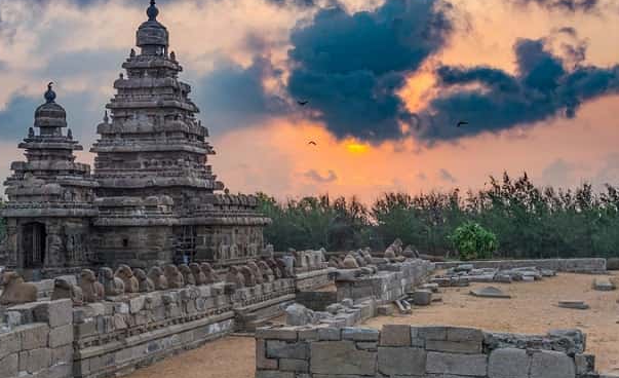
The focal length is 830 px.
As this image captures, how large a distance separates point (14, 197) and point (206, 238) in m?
5.98

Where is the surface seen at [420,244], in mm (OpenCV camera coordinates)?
(5598, 2826, 41584)

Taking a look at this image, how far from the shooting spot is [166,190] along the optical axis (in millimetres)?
26993

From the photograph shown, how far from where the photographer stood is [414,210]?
146 feet

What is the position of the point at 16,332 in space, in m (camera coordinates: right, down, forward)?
(-3.93, 1.93, 11.17)

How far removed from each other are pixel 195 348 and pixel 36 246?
1179cm

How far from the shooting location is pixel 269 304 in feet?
69.0

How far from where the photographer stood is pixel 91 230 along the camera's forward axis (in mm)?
25719

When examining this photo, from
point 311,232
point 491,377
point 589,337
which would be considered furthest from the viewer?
point 311,232

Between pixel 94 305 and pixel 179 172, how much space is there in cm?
1366

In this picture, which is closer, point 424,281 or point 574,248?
point 424,281

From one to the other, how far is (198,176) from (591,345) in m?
17.5

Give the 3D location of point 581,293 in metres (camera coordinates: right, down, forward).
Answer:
(7.31, 2.80, 22.02)

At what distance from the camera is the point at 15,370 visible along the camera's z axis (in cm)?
1108

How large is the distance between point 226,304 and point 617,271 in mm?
18498

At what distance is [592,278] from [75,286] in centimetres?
1907

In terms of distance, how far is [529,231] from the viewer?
37.6 meters

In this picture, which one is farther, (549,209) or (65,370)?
(549,209)

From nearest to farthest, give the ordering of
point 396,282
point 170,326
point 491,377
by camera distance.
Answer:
point 491,377 → point 170,326 → point 396,282

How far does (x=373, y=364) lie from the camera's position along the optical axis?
36.7 ft

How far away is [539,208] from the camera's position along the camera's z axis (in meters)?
39.8

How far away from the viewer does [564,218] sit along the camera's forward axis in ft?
123

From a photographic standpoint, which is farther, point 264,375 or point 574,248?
point 574,248
